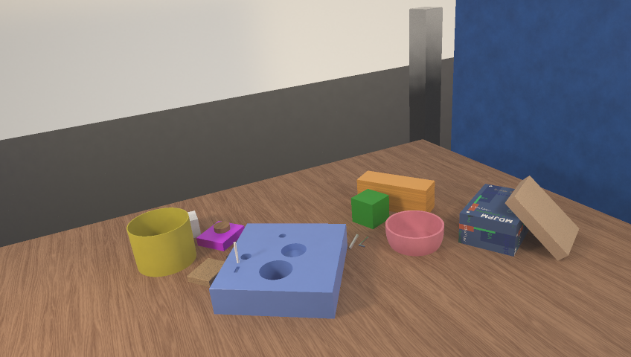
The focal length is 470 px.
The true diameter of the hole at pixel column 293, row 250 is 0.043 metres.
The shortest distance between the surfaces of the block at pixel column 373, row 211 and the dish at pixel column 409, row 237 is 0.038 metres.
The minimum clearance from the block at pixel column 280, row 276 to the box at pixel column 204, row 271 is 0.014 metres.
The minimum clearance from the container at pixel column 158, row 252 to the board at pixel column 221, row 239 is 0.011 metres.
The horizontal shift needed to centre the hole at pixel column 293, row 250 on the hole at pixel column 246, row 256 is 0.079 metres.
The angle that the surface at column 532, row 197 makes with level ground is 44°.
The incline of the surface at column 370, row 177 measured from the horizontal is 0°.
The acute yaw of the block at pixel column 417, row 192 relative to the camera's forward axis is 56°.
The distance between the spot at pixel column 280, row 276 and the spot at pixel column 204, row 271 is 0.139 metres.
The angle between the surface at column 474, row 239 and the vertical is 0°.
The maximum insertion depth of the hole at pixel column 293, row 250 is 0.013 metres.
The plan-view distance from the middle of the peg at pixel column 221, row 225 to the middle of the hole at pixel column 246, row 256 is 0.168 metres.
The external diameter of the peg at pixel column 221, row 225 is 0.032 metres.
